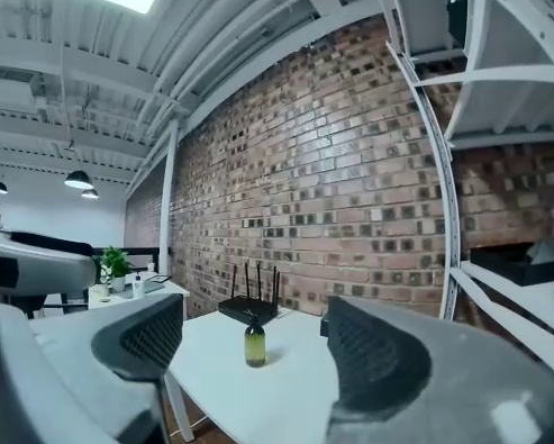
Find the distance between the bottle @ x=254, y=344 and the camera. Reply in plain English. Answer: The bottle @ x=254, y=344 has a depth from the camera of 41.0 cm.
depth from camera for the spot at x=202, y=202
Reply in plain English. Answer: The photo places the spot at x=202, y=202 at a depth of 137.0 cm.
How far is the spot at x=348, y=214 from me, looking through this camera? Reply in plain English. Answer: The estimated depth of the spot at x=348, y=214 from the camera is 69.8 cm.
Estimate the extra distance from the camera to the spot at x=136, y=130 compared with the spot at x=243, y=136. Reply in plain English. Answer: The offset in depth of the spot at x=136, y=130 relative to the spot at x=243, y=136 is 96.8 cm.
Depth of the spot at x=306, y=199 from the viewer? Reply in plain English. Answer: Relative to the camera, the spot at x=306, y=199 sits at a depth of 81.7 cm.
